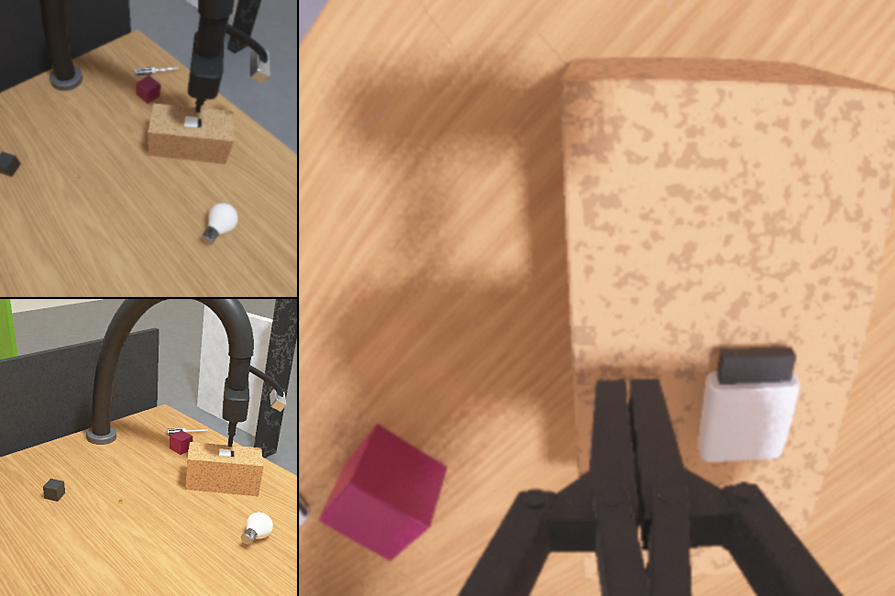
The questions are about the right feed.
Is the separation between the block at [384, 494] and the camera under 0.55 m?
Yes

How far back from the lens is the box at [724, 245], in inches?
5.3 in

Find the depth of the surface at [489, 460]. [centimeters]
29.0 cm

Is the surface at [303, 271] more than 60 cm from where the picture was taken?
No

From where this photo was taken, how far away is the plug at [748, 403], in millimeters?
146 mm

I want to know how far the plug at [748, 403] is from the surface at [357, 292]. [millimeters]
182 mm

